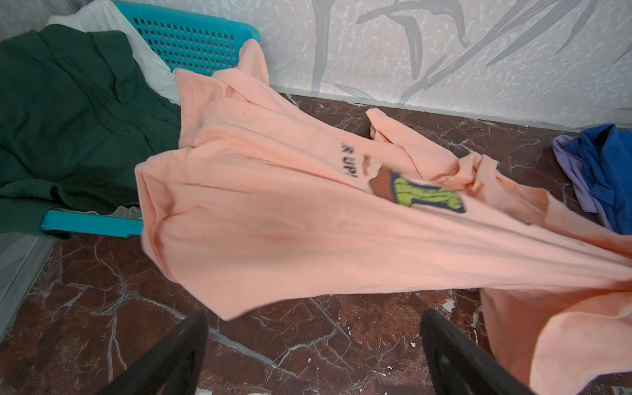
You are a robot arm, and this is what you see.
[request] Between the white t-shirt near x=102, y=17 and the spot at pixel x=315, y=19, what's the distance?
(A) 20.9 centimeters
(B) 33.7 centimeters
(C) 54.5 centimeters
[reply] (B) 33.7 centimeters
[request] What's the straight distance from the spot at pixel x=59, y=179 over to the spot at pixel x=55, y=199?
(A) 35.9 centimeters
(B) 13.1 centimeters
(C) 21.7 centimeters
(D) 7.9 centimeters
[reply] (D) 7.9 centimeters
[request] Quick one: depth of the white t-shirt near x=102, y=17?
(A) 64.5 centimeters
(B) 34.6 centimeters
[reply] (B) 34.6 centimeters
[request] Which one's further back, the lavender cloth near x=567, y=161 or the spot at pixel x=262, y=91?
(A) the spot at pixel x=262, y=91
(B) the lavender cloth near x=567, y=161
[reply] (B) the lavender cloth near x=567, y=161
